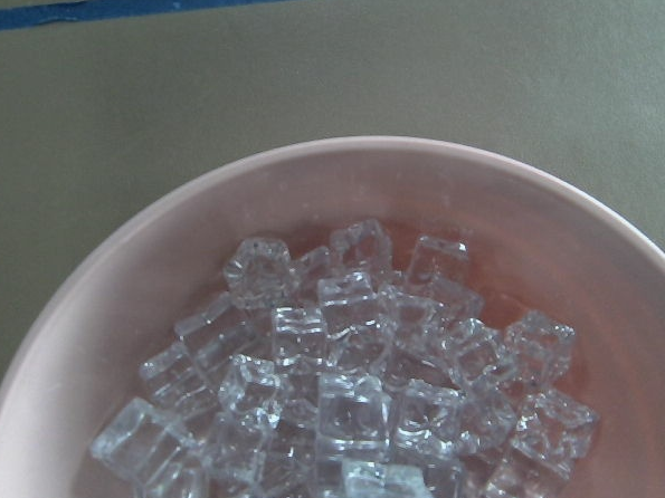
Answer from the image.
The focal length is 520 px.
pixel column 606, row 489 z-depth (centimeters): 18.3
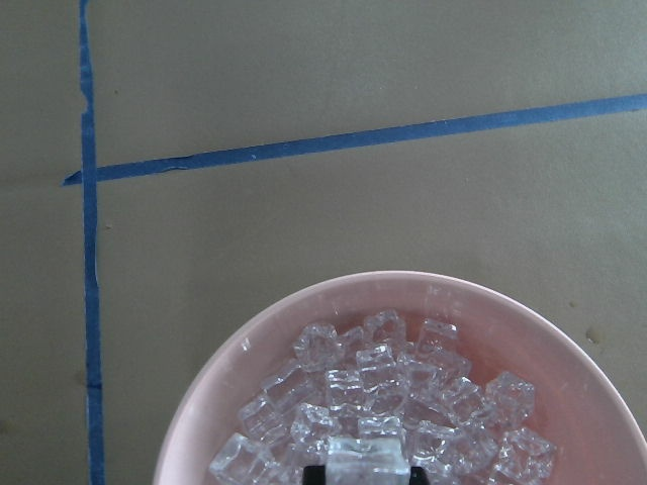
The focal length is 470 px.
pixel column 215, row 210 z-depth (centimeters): 31.2
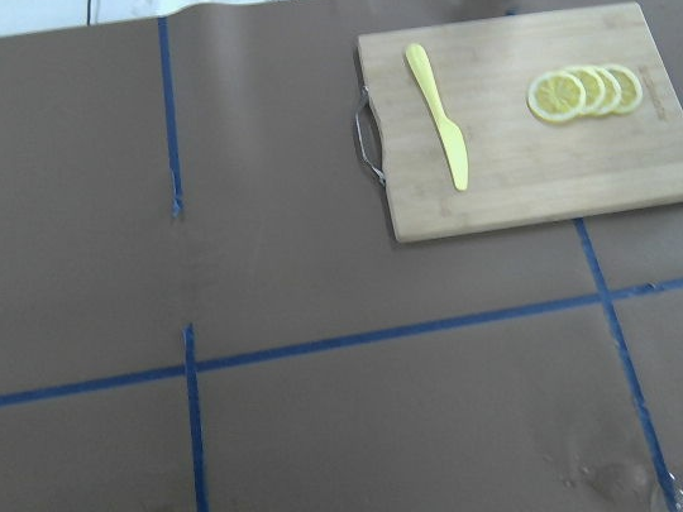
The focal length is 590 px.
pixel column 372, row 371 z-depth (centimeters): 54.6
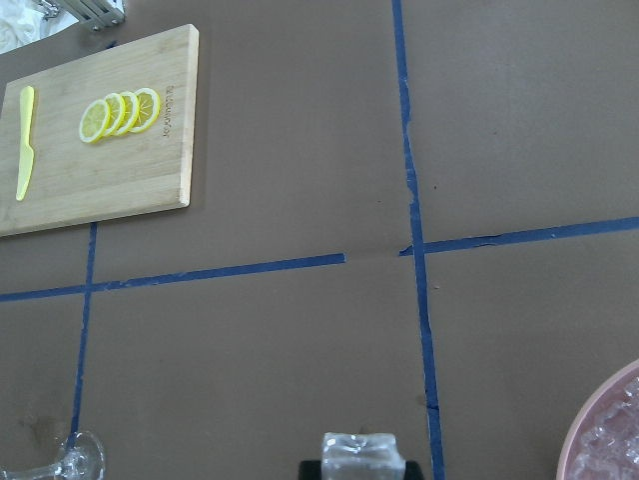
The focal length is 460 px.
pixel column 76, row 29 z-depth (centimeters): 68.2
